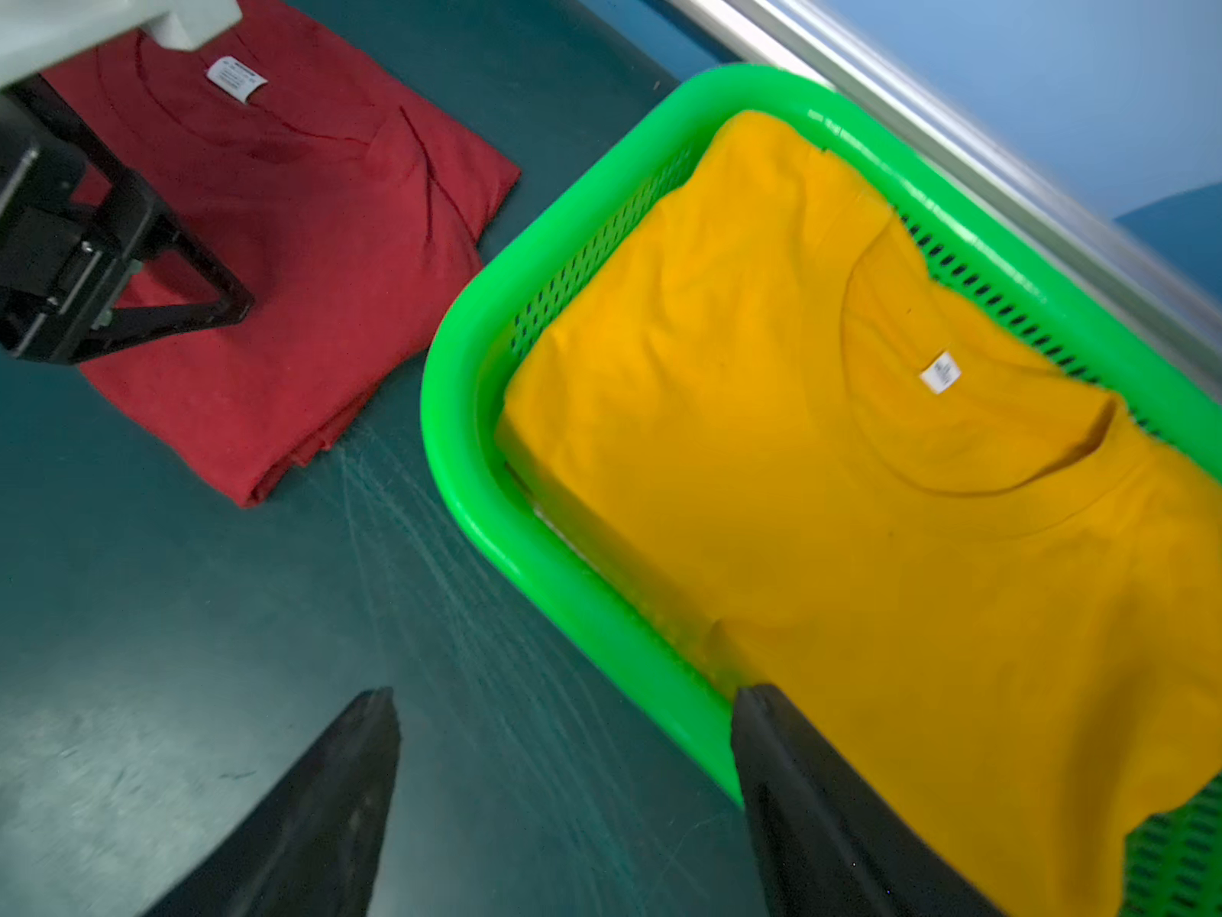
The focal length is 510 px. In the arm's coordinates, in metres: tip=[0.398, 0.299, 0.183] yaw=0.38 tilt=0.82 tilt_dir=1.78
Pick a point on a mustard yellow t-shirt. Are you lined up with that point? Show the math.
Mustard yellow t-shirt: at (856, 571)
Going straight down, the gripper lands at: (492, 680)
Offset right in the picture ≈ 0.163 m
Offset up in the picture ≈ 0.048 m
Picture right, in the arm's axes = (cos(yaw), sin(yaw)) = (cos(0.38), sin(0.38)) = (0.929, 0.371)
Picture up, in the arm's axes = (-sin(yaw), cos(yaw)) = (-0.371, 0.929)
Move = offset right * picture right + offset up * picture up = 0.163 * (0.929, 0.371) + 0.048 * (-0.371, 0.929) = (0.134, 0.105) m
Target = tip + move = (0.398, 0.299) + (0.134, 0.105) = (0.532, 0.404) m
Distance to move = sqrt(0.134^2 + 0.105^2) = 0.170 m
Lined up (within 0.02 m)? 0.170 >= 0.02, so no
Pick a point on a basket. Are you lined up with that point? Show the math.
Basket: at (451, 414)
Going straight down, the gripper lands at: (492, 680)
Offset right in the picture ≈ -0.026 m
Offset up in the picture ≈ 0.091 m
Picture right, in the arm's axes = (cos(yaw), sin(yaw)) = (cos(0.38), sin(0.38)) = (0.929, 0.371)
Picture up, in the arm's axes = (-sin(yaw), cos(yaw)) = (-0.371, 0.929)
Move = offset right * picture right + offset up * picture up = -0.026 * (0.929, 0.371) + 0.091 * (-0.371, 0.929) = (-0.058, 0.075) m
Target = tip + move = (0.398, 0.299) + (-0.058, 0.075) = (0.340, 0.374) m
Distance to move = sqrt((-0.058)^2 + 0.075^2) = 0.095 m
Lined up (within 0.02 m)? 0.095 >= 0.02, so no
